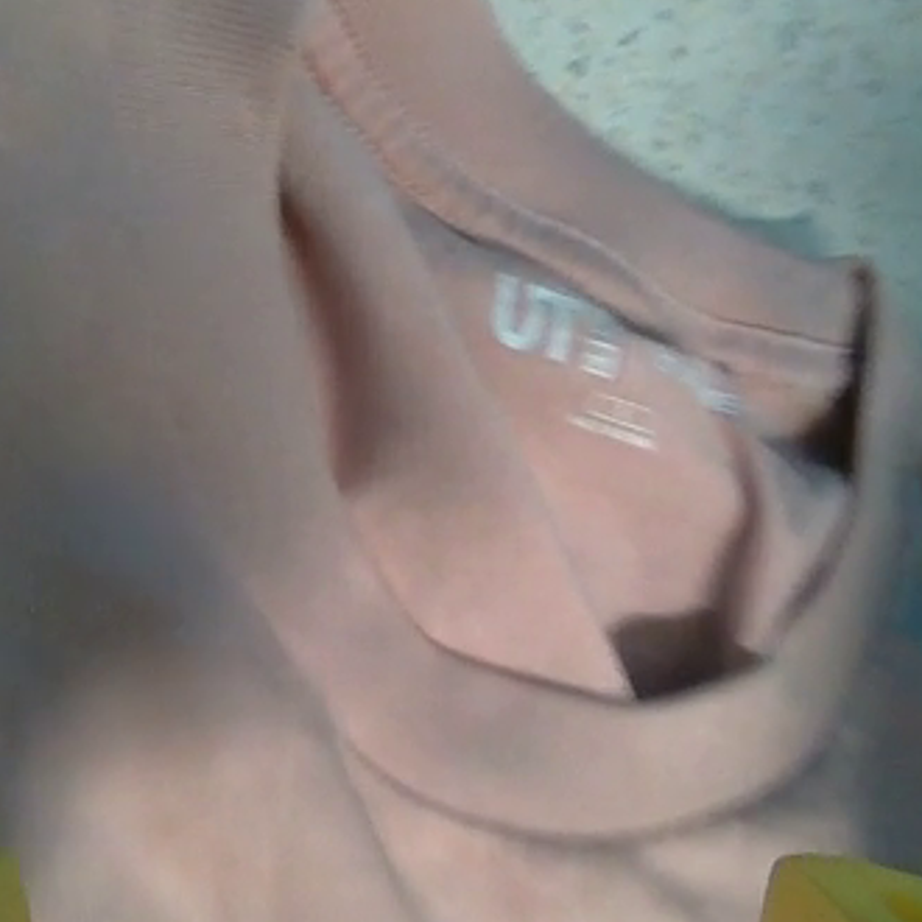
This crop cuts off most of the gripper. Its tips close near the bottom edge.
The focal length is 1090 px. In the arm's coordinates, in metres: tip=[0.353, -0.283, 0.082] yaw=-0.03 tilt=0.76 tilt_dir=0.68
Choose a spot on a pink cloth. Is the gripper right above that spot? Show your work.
Pink cloth: pixel (224, 476)
Spot straight below the gripper: (208, 812)
Gap right in the picture ≈ 0.005 m
Gap up in the picture ≈ 0.038 m
Picture right, in the arm's axes = (cos(yaw), sin(yaw)) = (cos(-0.03), sin(-0.03)) = (1.000, -0.030)
Picture up, in the arm's axes = (-sin(yaw), cos(yaw)) = (0.030, 1.000)
Move = gap right × picture right + gap up × picture up = 0.005 × (1.000, -0.030) + 0.038 × (0.030, 1.000) = (0.006, 0.038) m
Target = tip + move = (0.353, -0.283) + (0.006, 0.038) = (0.359, -0.245) m
Distance to move = √(0.006² + 0.038²) = 0.038 m
Lined up (within 0.02 m)? 0.038 ≥ 0.02, so no
